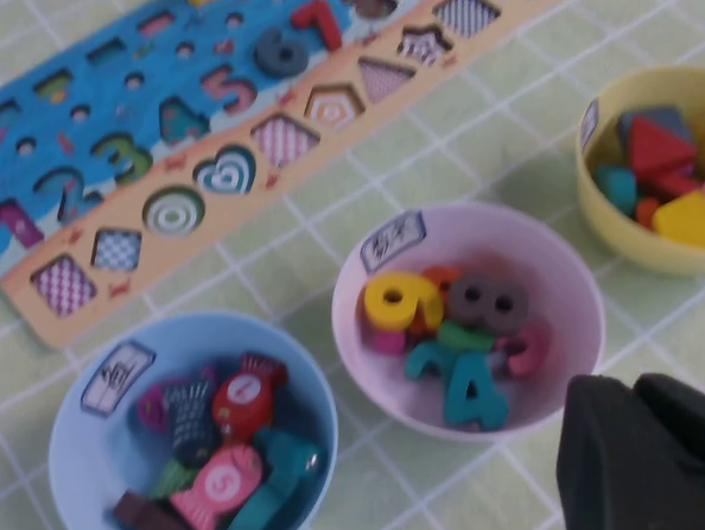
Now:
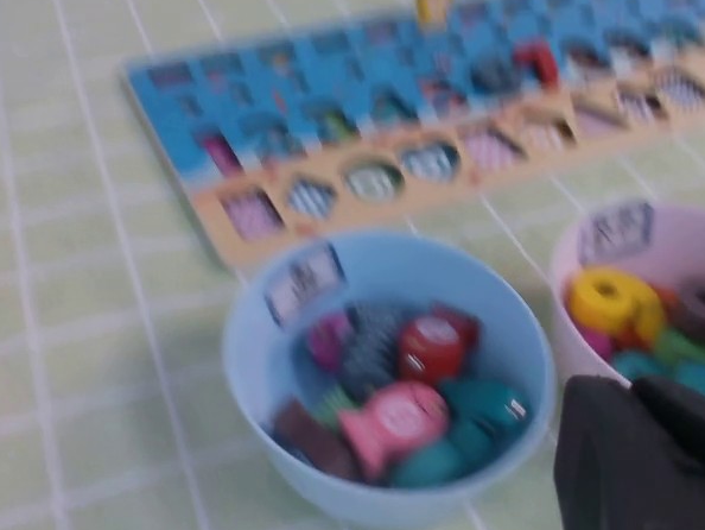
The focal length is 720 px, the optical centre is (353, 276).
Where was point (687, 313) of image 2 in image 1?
[461, 319]
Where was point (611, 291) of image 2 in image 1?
[396, 298]
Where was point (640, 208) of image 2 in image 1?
[413, 214]
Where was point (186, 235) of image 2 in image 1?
[3, 324]
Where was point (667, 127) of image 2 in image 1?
[452, 60]
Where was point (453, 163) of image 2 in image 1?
[251, 164]
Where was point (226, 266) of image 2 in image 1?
[48, 350]
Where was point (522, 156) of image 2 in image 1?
[316, 138]
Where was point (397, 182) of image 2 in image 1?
[198, 202]
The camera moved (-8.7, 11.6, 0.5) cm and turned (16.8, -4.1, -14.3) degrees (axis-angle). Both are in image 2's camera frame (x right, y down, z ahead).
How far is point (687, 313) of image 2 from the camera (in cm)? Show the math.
Match in image 1: (461, 319)
Lens distortion: small
With the camera's turn undone = (461, 319) rotated by (-16.8, 4.1, 14.3) degrees = (481, 576)
Shift in y = 576 - 313 = 263 px
Pixels from centre = 576 - 276 = 300 px
Depth = (focal length * move down - pixels from centre * move ahead) / shift = (720 * 11.6 - 300 * 0.5) / 263 = (8352 - 150) / 263 = 8202 / 263 = 31.2 cm
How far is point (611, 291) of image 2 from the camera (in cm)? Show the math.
Match in image 1: (396, 298)
Lens distortion: small
With the camera's turn undone = (396, 298) rotated by (-16.8, 4.1, 14.3) degrees = (417, 534)
Shift in y = 534 - 291 = 243 px
Pixels from centre = 534 - 276 = 258 px
Depth = (focal length * move down - pixels from centre * move ahead) / shift = (720 * 11.6 - 258 * 0.5) / 243 = (8352 - 129) / 243 = 8223 / 243 = 33.8 cm
